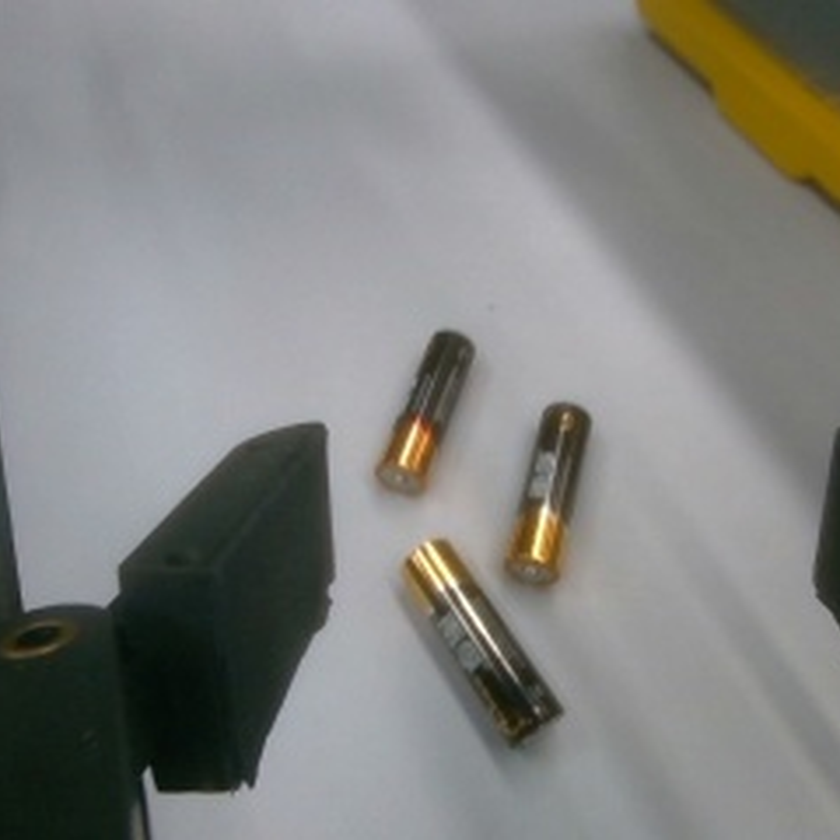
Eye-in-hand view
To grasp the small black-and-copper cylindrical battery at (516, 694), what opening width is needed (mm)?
14 millimeters
